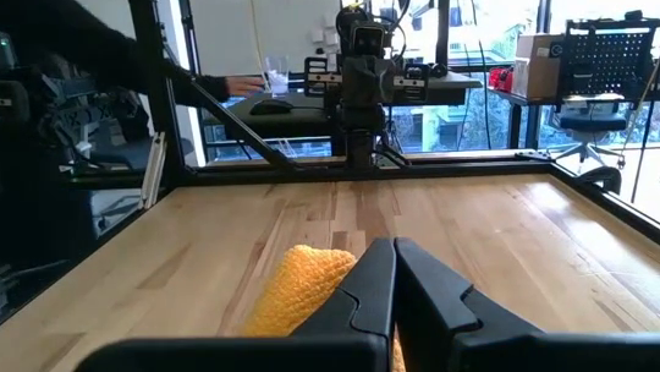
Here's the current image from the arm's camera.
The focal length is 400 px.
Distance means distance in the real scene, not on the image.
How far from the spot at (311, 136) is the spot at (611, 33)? ~189.8 cm.
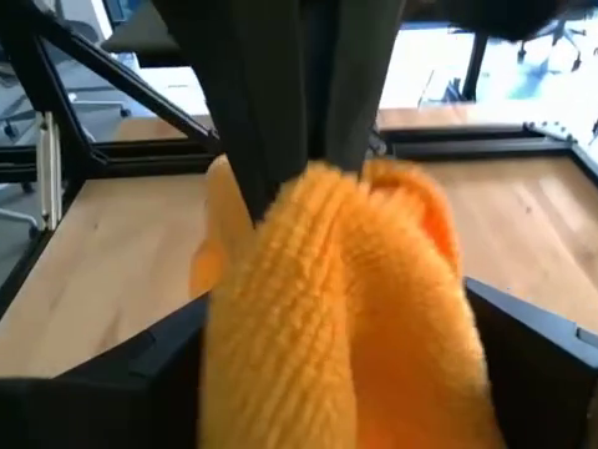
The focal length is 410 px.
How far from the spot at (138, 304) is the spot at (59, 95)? ~29.7 cm.
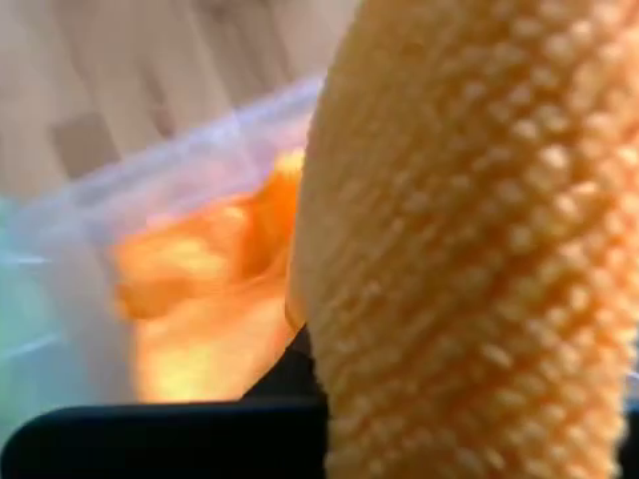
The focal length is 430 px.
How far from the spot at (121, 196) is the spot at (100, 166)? ~16.7 cm.
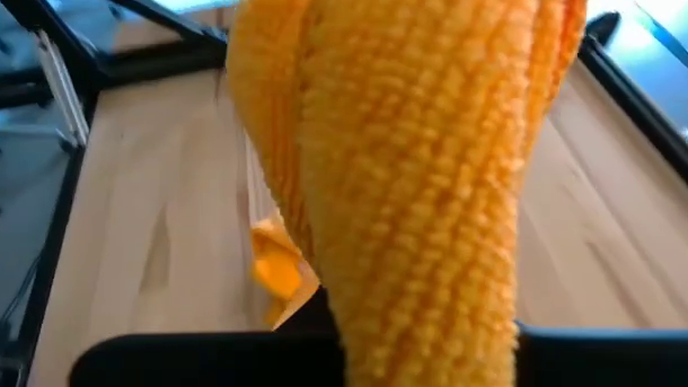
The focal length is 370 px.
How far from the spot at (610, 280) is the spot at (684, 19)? ~47.2 cm.
